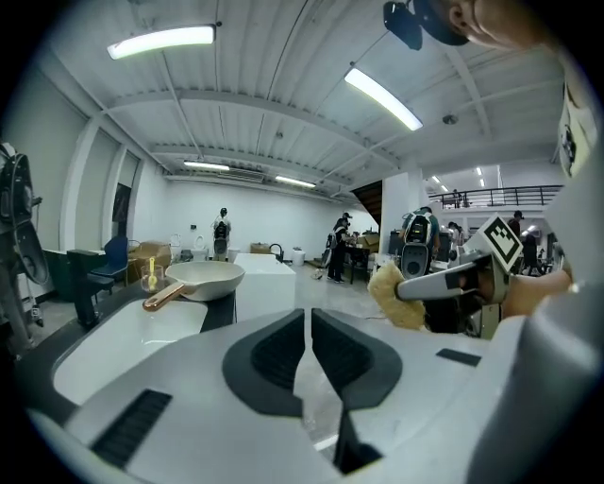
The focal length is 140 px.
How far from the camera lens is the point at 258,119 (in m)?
1.976

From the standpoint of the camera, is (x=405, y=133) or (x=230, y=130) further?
(x=230, y=130)

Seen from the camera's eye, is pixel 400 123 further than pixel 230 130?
No

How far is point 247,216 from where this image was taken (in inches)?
180.74

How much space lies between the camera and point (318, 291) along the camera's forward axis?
271.9cm

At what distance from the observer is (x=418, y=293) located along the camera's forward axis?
0.453 feet

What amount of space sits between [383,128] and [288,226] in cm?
405.2

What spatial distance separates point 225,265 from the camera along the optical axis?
64.5 centimetres

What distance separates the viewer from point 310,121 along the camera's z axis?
1827 mm

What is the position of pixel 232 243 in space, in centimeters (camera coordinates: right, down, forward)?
(-240.9, 11.2, 442.8)

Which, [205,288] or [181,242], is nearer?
[205,288]

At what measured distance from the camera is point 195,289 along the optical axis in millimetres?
353

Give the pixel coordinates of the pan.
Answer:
[205, 280]

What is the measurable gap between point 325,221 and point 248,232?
9.740ft

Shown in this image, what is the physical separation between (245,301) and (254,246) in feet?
9.854

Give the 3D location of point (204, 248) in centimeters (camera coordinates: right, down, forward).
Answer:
(-315.7, 25.4, 391.6)

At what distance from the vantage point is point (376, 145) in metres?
2.160

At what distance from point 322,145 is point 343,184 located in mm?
1737
